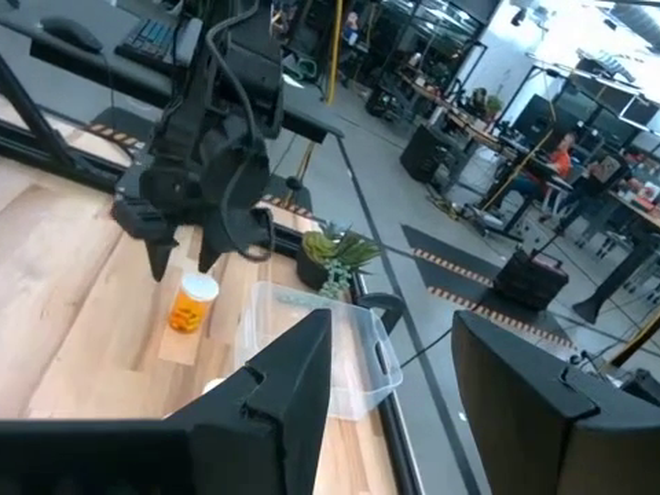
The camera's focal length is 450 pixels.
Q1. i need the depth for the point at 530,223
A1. Roughly 16.8ft

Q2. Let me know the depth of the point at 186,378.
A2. Roughly 1.7ft

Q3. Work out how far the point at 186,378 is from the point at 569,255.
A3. Roughly 19.0ft

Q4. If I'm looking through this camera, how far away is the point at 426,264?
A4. Roughly 11.4ft

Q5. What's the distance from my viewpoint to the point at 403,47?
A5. Roughly 19.4ft

